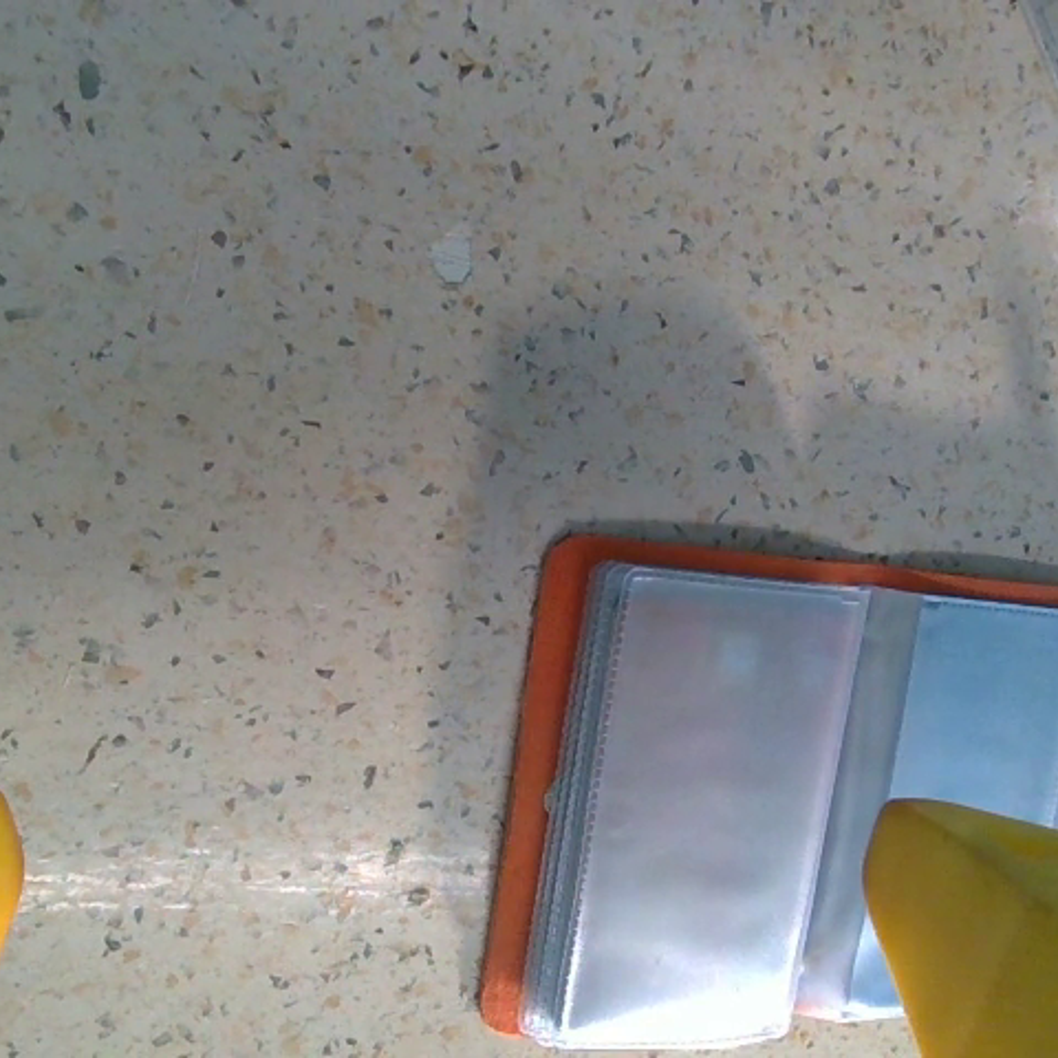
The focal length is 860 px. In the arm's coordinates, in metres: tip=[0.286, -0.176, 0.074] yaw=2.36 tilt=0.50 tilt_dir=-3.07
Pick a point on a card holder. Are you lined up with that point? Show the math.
Card holder: pixel (761, 816)
Spot straight below the gripper: (321, 684)
Error right in the picture: about 0.085 m
Error up in the picture: about -0.031 m
Picture right, in the arm's axes = (cos(yaw), sin(yaw)) = (cos(2.36), sin(2.36)) = (-0.710, 0.704)
Picture up, in the arm's axes = (-sin(yaw), cos(yaw)) = (-0.704, -0.710)
Move = error right * picture right + error up * picture up = 0.085 * (-0.710, 0.704) + (-0.031) * (-0.704, -0.710) = (-0.039, 0.082) m
Goal = tip + move = (0.286, -0.176) + (-0.039, 0.082) = (0.247, -0.094) m
Distance to move = sqrt((-0.039)^2 + 0.082^2) = 0.091 m
Lined up (within 0.02 m)? 0.091 >= 0.02, so no
